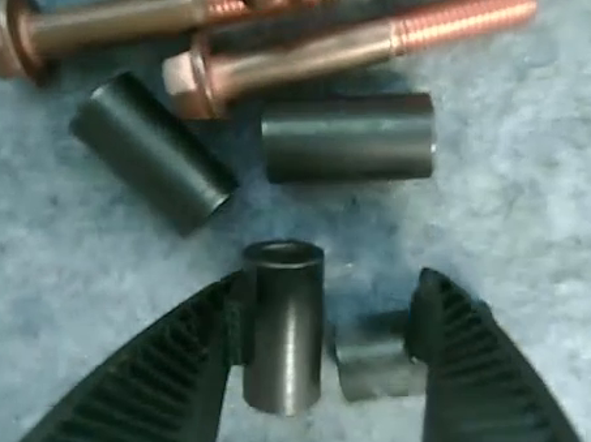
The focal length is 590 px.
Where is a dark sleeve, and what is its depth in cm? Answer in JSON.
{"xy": [283, 324], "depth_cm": 11.4}
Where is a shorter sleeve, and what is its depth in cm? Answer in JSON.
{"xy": [375, 365], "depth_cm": 12.9}
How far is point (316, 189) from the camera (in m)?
0.130
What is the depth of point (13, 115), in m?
0.133
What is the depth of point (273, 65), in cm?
11.5
